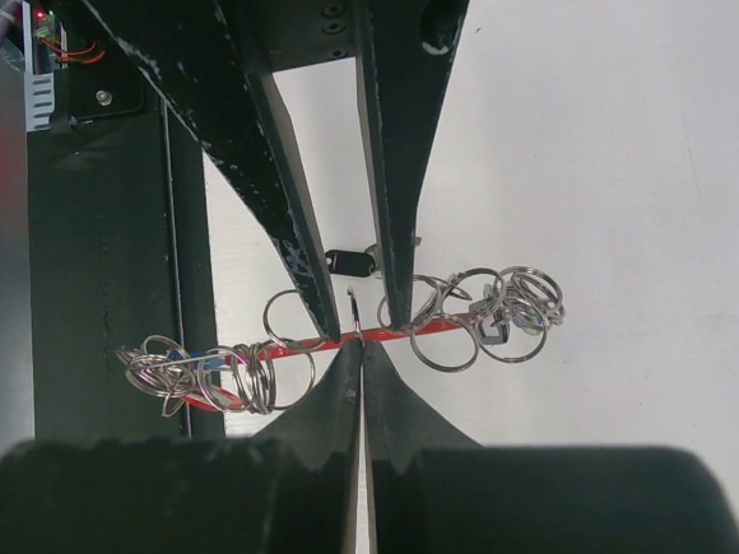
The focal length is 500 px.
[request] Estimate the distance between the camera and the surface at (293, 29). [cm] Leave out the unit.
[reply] 9.9
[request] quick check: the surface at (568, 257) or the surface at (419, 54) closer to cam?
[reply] surface at (419, 54)
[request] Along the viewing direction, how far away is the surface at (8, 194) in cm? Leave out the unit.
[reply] 45.8
